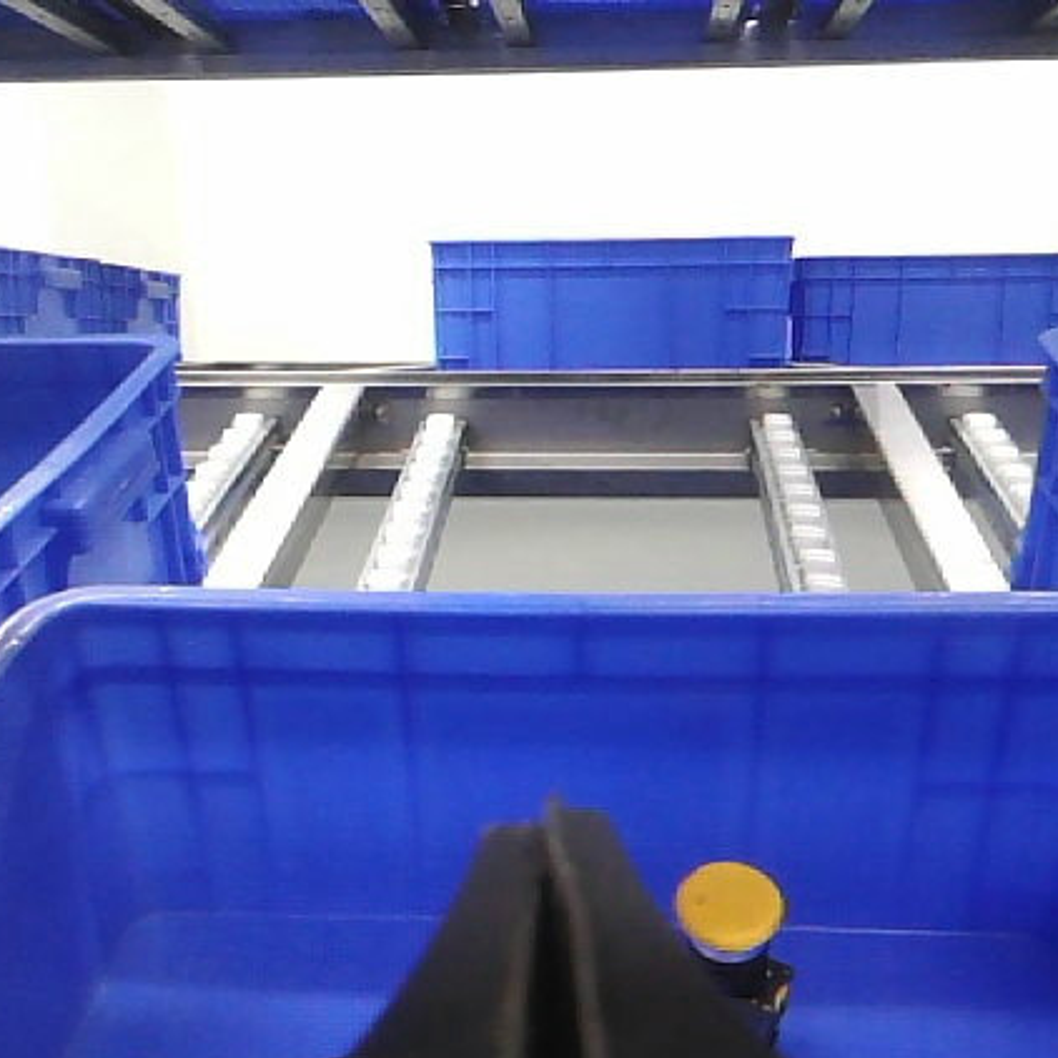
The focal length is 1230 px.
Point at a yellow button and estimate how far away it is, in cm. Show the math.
Location: (725, 903)
Edge pixels: (675, 907), (783, 907)
Span in the image = 783 - 675 = 108 px
Real span ~ 3.8 cm
Distance from the camera = focal length * real span / span in the image = 1230 * 3.8 / 108 = 43.3 cm
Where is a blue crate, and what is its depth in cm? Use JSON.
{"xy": [883, 307], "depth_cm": 177.0}
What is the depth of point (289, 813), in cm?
51.7
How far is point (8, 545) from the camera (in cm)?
55.5
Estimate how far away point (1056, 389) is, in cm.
70.5
